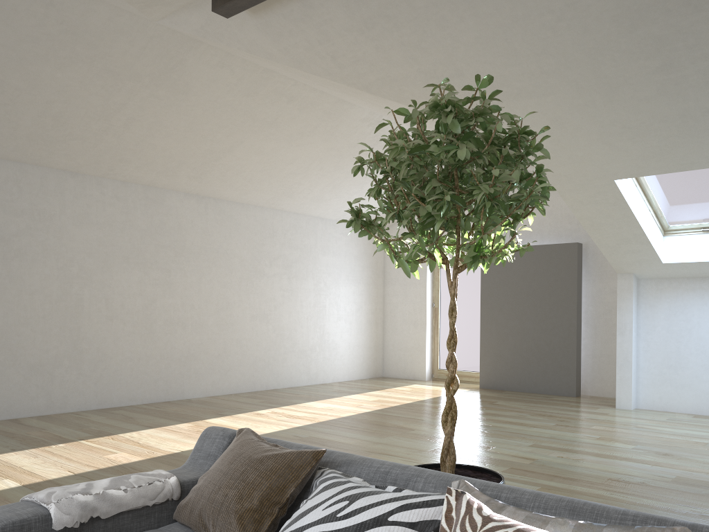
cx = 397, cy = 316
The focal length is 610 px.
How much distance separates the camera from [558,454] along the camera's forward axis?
5.18m

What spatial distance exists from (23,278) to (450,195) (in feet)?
20.8

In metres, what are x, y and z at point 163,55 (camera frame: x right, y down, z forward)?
(-2.19, -2.44, 5.75)

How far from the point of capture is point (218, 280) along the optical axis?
28.4 ft

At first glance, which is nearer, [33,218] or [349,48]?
[349,48]

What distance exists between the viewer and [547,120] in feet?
17.5

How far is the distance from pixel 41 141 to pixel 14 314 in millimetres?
1857

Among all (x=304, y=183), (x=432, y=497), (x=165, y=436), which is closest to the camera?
(x=432, y=497)

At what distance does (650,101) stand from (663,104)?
0.10 metres

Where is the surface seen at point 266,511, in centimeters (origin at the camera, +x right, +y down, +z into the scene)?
(-41, 61, 193)

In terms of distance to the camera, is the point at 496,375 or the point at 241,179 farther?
the point at 496,375

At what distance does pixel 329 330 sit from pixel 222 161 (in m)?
3.58

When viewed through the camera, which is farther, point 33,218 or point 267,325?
point 267,325

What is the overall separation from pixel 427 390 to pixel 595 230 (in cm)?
378

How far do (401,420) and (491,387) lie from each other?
333cm

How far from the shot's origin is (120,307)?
7535mm

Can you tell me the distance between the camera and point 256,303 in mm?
9183

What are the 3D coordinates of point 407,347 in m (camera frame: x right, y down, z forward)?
(0.19, 0.55, 11.19)

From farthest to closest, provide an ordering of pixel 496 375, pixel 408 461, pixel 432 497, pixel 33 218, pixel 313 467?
pixel 496 375 > pixel 33 218 > pixel 408 461 > pixel 313 467 > pixel 432 497

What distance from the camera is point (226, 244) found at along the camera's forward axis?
8753 millimetres

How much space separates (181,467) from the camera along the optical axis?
2.44 meters

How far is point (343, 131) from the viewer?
7.88 meters

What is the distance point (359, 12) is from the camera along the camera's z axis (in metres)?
4.67
